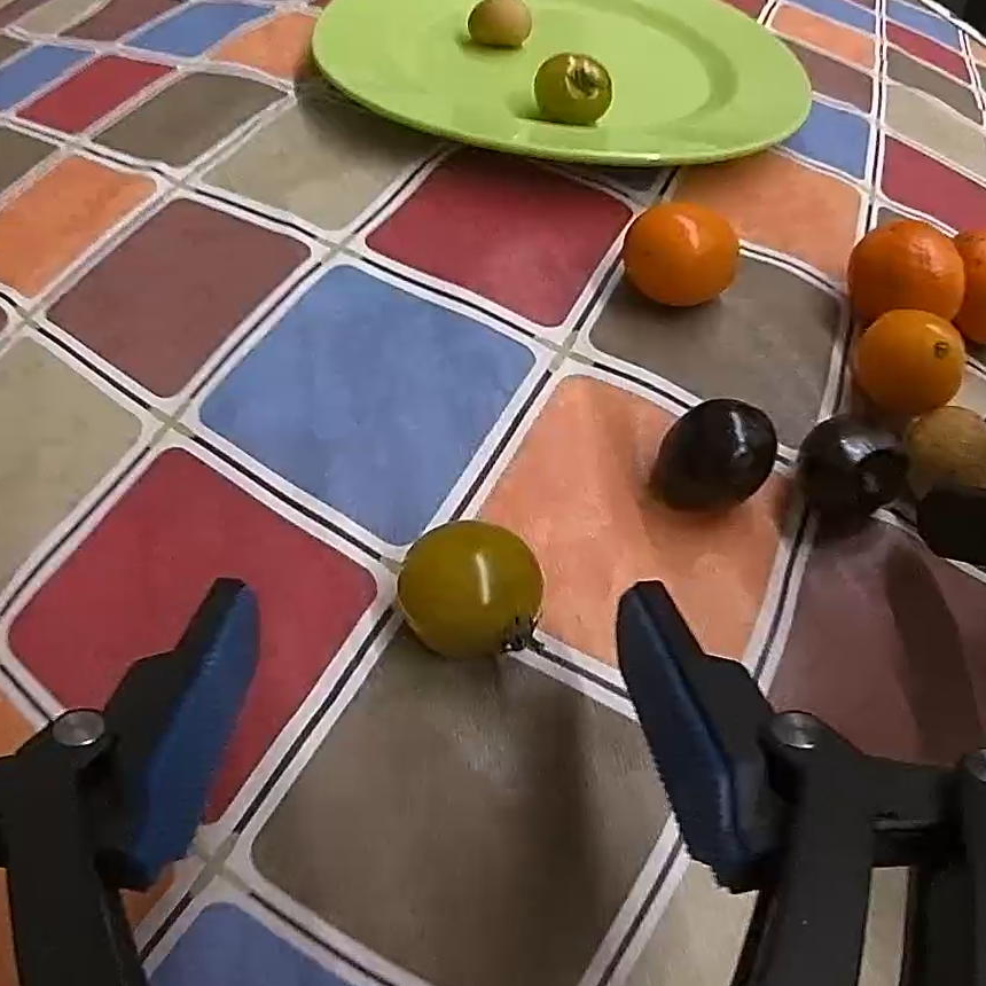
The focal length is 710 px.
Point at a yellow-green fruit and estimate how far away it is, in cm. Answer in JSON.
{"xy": [469, 587], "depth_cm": 12.7}
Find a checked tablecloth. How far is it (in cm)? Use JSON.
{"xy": [354, 389], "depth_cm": 18.1}
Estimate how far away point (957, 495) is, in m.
0.127
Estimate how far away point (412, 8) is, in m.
0.303
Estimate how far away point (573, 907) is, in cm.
10.9
